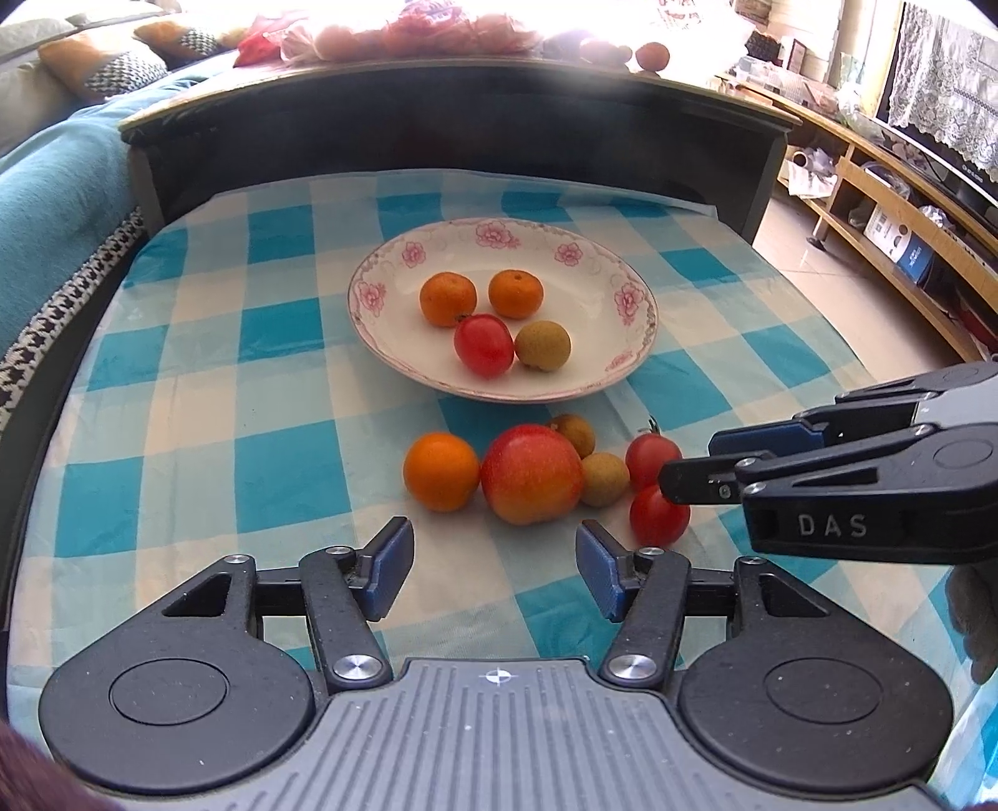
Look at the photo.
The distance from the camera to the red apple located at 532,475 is 18.6 cm.
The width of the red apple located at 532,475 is 4.3 cm.
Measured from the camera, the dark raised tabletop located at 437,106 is 31.1 cm away.
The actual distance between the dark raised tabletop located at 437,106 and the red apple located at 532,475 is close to 30.7 cm.
